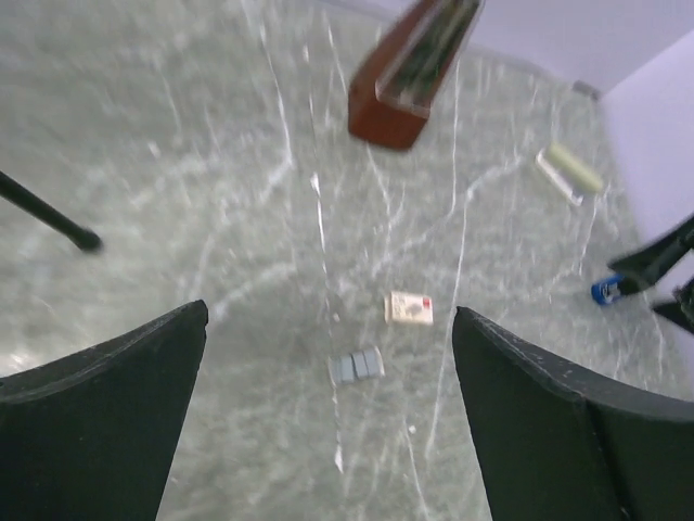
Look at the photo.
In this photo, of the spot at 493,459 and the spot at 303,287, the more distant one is the spot at 303,287.
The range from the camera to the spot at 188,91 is 47.6 cm.
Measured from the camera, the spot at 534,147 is 69.9 cm away.
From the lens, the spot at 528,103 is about 73.6 cm away.
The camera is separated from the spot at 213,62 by 50.1 cm.
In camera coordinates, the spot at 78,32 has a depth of 44.6 cm.
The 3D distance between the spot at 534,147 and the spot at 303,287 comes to 48.6 cm.
